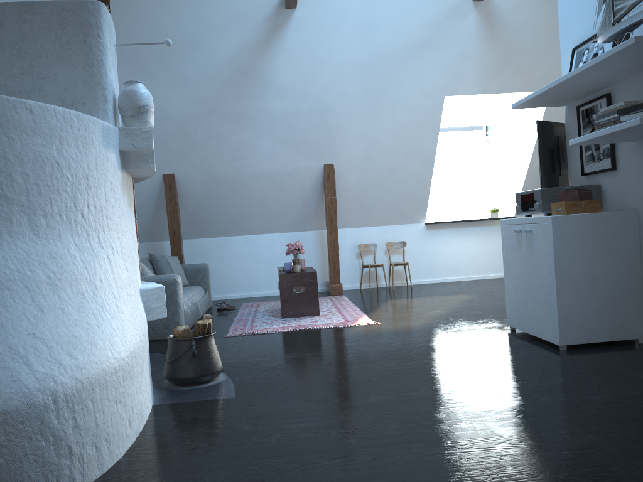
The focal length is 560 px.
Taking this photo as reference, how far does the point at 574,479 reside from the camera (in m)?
1.93

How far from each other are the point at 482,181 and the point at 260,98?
64.4 ft

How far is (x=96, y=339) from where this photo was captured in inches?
94.3

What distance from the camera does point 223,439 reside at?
8.39 feet

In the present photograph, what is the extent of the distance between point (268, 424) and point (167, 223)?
5954mm

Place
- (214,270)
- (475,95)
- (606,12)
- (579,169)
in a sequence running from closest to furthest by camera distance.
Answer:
(606,12) → (579,169) → (475,95) → (214,270)

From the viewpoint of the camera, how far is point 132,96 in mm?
3203

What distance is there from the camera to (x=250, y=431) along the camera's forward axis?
2641 mm

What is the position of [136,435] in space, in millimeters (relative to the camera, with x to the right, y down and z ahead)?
(-885, 933, 2665)

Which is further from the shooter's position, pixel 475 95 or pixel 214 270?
pixel 214 270

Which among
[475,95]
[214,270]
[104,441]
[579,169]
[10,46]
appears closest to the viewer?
[104,441]

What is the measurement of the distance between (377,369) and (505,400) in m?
0.97

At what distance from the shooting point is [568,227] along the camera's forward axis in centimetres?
377

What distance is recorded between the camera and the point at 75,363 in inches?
86.6

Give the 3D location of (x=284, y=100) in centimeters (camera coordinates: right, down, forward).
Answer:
(-48, -180, 710)

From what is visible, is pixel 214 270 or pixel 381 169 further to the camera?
pixel 214 270

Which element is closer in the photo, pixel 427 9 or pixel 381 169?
pixel 427 9

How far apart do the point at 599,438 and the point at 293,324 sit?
3.69 meters

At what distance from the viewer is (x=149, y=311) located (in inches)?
136

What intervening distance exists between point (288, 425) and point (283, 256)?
19.5ft

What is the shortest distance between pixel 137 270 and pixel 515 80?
5.75 meters

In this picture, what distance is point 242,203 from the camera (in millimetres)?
8112

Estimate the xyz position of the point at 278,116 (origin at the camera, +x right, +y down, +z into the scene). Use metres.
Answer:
(-0.56, -1.62, 7.24)
